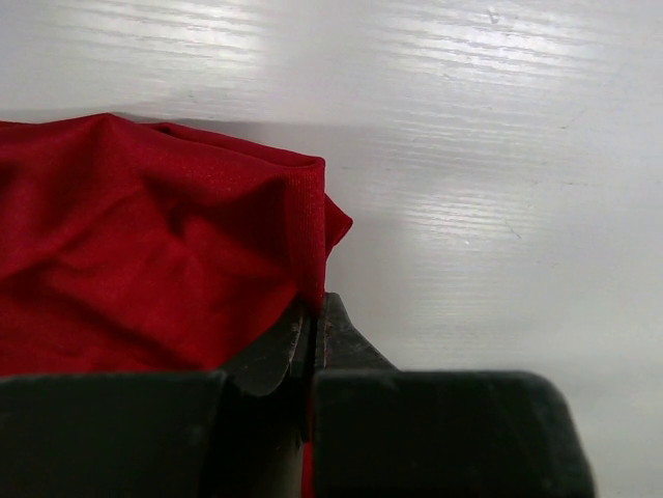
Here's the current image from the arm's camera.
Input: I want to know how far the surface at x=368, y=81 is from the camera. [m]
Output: 0.16 meters
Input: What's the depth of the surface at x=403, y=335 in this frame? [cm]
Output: 22 centimeters
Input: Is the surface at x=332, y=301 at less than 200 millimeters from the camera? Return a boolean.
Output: true
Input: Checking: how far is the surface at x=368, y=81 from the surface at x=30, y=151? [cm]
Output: 13 centimeters
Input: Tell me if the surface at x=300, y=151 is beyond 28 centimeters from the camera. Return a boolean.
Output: false
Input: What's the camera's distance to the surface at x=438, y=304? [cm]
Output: 22 centimeters
